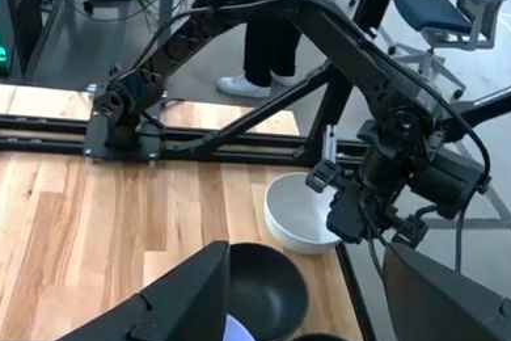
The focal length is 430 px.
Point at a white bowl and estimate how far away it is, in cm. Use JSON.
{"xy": [296, 207], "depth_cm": 74.4}
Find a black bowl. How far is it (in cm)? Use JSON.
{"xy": [267, 289], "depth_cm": 62.4}
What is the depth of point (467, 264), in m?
2.007
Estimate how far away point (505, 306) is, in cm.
7.1
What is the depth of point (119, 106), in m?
0.719
